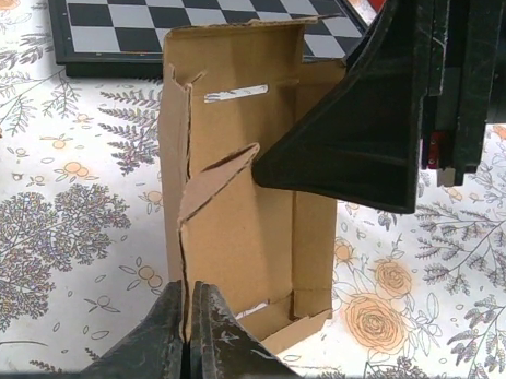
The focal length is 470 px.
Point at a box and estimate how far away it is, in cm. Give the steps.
Pixel: (249, 233)
Endpoints: (239, 314), (256, 21)
Apparent span = sqrt((256 - 239)**2 + (314 - 21)**2) = 293 px
Actual span ~ 15.0 cm
Distance from the camera = focal length * actual span / apparent span = 470 * 15.0 / 293 = 24.1 cm
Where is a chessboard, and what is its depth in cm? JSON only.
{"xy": [117, 7], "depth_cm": 41.4}
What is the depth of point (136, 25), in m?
0.403
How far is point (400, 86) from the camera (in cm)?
18.7
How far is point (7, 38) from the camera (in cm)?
39.2
